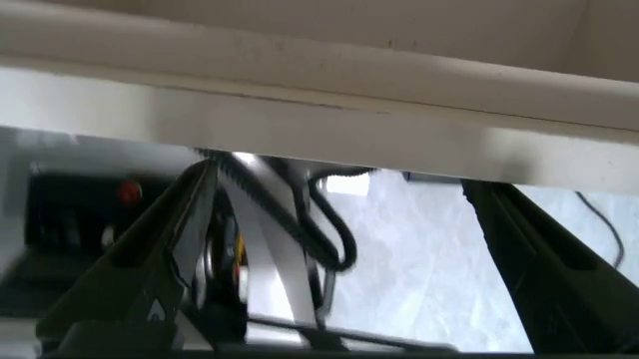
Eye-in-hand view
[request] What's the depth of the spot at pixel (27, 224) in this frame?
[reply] 50.7 cm
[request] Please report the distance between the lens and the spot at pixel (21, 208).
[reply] 49.6 cm
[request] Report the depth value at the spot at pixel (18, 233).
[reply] 49.2 cm
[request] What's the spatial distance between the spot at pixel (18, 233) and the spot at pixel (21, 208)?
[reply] 3.8 cm
